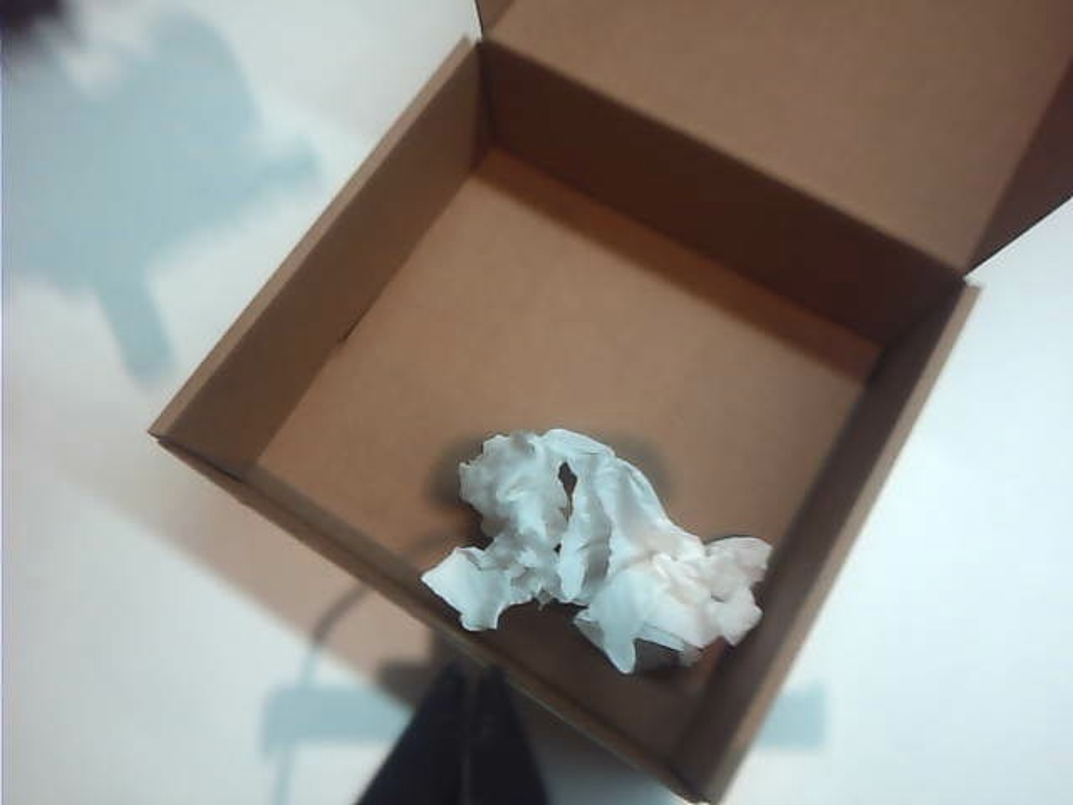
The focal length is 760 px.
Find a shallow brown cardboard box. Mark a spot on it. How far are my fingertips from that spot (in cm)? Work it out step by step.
Where the fingertips would meet: pixel (474, 697), depth ≈ 9.6 cm
Shallow brown cardboard box: pixel (679, 233), depth ≈ 32.0 cm
Forward = object depth − fingertip depth = 32.0 − 9.6 = 22.4 cm
Right of the fingertips ≈ 6.5 cm
Down from the fingertips ≈ -10.7 cm
Total distance = √(forward² + right² + down²) = √(22.4² + 6.5² + (-10.7)²) = 25.7 cm
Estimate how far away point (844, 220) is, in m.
0.264
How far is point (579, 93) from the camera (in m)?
0.285
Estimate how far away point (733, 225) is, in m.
0.298
